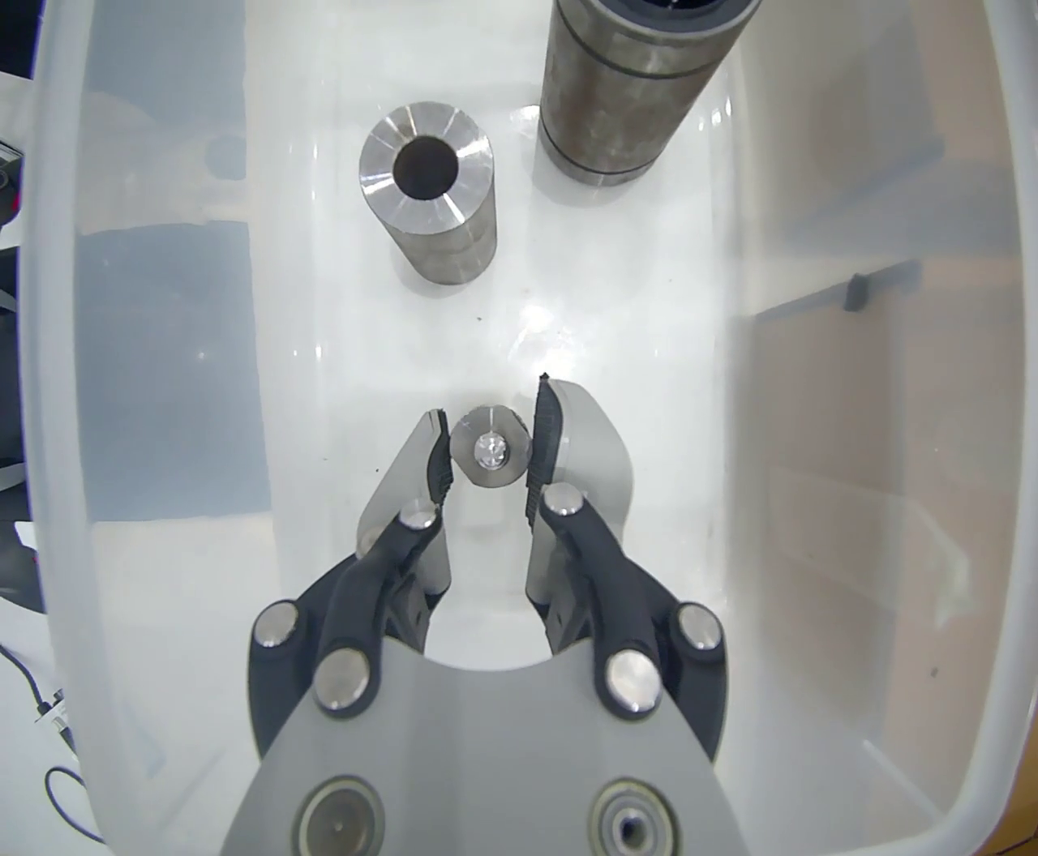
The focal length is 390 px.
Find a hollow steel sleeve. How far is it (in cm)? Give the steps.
Pixel: (427, 195)
Edges: (364, 196), (494, 190)
Size in pixels = √((494 − 364)² + (196 − 190)²) = 130 px
True size ≈ 3.6 cm
Distance from the camera = focal length × true size ÷ size in pixels = 390 × 3.6 ÷ 130 = 10.8 cm
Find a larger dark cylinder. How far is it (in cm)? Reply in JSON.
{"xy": [624, 89], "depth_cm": 10.0}
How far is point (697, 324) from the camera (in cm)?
15.5
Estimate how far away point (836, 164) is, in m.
0.103
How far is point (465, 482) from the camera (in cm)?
16.2
